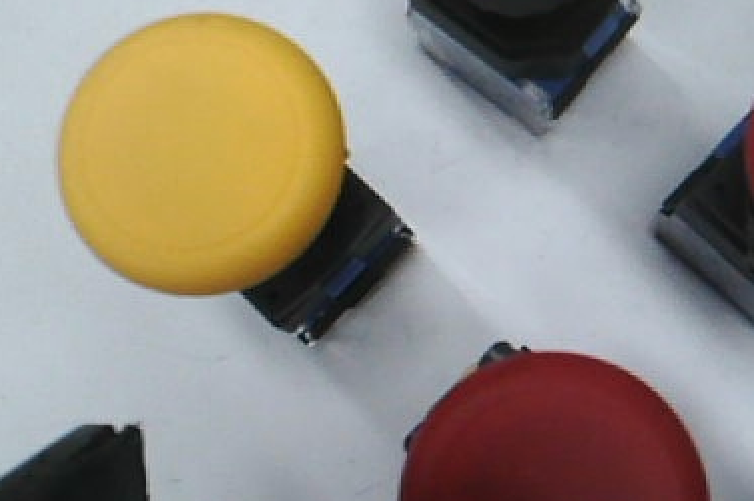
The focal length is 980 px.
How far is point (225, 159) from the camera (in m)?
0.13
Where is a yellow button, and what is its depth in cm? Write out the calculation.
Pixel: (201, 161)
Endpoints: (61, 153), (345, 153)
Apparent span = 345 - 61 = 284 px
Physical span: about 3.7 cm
Depth = focal length * physical span / apparent span = 980 * 3.7 / 284 = 12.8 cm
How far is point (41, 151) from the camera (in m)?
0.21
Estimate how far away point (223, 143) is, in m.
0.13
